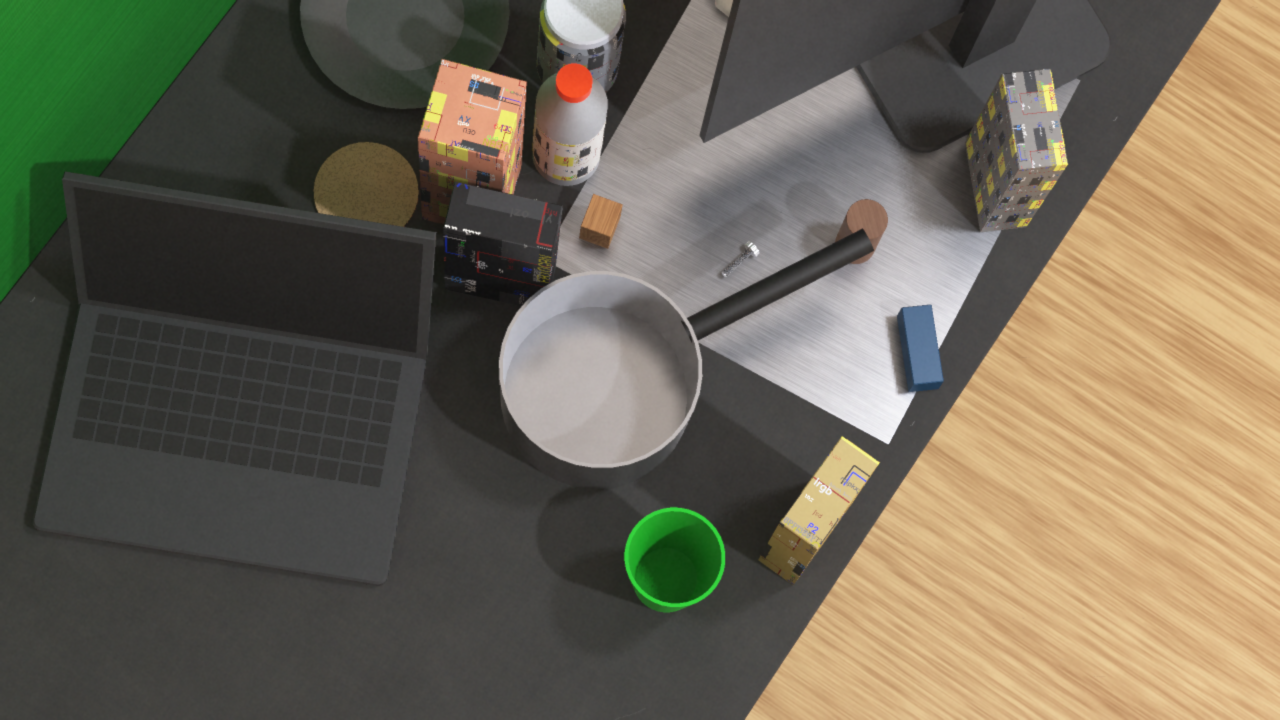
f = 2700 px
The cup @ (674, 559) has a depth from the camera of 231 cm.
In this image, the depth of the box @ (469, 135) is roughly 217 cm.
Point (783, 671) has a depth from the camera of 317 cm.
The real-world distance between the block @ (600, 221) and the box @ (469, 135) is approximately 21 cm.
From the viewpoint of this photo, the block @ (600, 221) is 235 cm away.
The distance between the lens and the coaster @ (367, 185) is 238 cm.
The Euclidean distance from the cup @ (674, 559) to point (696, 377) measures 16 cm.
